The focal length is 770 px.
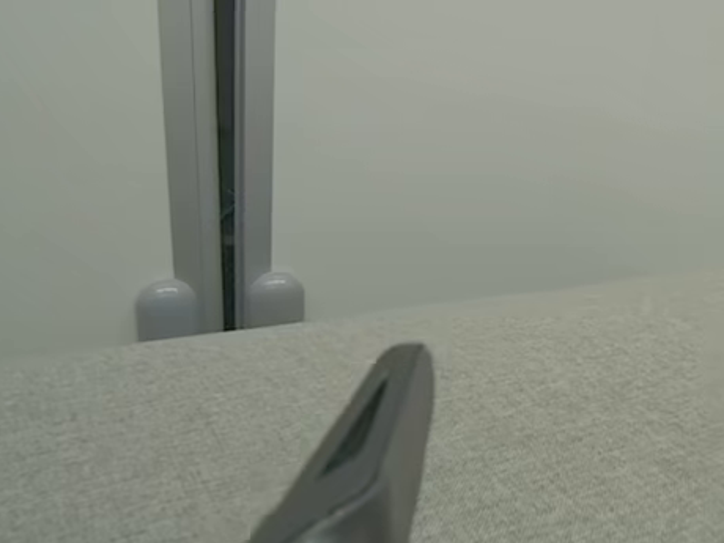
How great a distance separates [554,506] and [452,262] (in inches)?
18.60

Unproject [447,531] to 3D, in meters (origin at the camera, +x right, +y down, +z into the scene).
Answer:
(0.019, 0.061, 0.181)

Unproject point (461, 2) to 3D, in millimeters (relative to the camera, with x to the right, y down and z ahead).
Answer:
(71, -194, 569)

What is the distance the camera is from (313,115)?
0.573m

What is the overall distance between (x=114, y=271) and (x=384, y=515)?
1.697 feet

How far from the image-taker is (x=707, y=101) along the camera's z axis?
2.193ft

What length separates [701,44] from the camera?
25.28 inches

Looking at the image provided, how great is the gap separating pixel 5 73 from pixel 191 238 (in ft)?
0.467

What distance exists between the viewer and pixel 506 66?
0.600m

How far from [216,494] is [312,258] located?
1.389 feet

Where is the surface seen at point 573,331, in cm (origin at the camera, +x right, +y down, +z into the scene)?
(8.0, 2.3, 29.0)

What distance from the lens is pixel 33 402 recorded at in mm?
247

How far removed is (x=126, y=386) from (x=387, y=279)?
399 mm

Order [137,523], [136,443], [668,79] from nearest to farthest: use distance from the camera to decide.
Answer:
[137,523] < [136,443] < [668,79]

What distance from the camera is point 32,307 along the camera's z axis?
56.6 centimetres

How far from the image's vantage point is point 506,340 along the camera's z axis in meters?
0.281

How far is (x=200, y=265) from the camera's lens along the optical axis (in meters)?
0.594

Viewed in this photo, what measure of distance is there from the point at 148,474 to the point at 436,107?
1.439ft

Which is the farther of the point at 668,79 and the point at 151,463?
the point at 668,79

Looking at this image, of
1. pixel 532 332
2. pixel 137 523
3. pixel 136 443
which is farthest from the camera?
pixel 532 332

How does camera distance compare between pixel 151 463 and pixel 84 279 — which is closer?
pixel 151 463

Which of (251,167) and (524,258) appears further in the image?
(524,258)

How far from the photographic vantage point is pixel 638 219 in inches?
27.54
